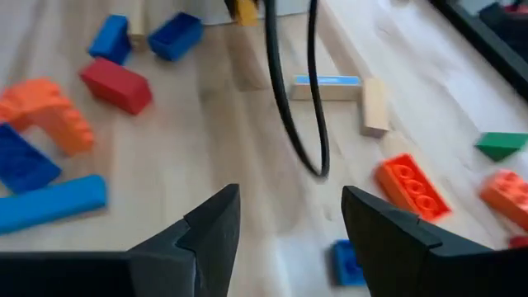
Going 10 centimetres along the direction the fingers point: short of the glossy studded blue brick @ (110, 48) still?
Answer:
Yep
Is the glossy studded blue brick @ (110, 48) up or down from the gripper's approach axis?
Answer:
It's up in the gripper's frame.
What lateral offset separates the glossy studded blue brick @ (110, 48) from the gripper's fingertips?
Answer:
I'd say 0.178 metres to the left.
